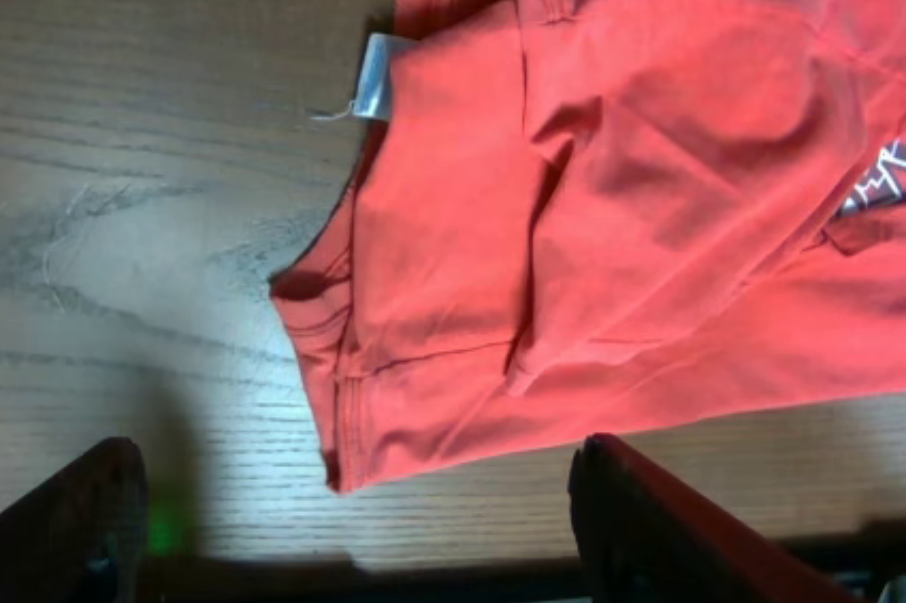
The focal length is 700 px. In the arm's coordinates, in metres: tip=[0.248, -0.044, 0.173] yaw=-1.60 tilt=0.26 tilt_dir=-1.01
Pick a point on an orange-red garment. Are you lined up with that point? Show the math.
Orange-red garment: at (723, 22)
Going straight down, the gripper lands at: (255, 170)
Error right in the image ≈ 0.176 m
Error up in the image ≈ 0.057 m
Image right, in the arm's axes = (cos(yaw), sin(yaw)) = (cos(-1.60), sin(-1.60)) = (-0.029, -1.000)
Image up, in the arm's axes = (-sin(yaw), cos(yaw)) = (1.000, -0.029)
Move = error right · image right + error up · image up = 0.176 · (-0.029, -1.000) + 0.057 · (1.000, -0.029) = (0.052, -0.178) m
Target = tip + move = (0.248, -0.044) + (0.052, -0.178) = (0.300, -0.222) m
Distance to move = √(0.052² + (-0.178)²) = 0.185 m
Lined up (within 0.02 m)? 0.185 ≥ 0.02, so no
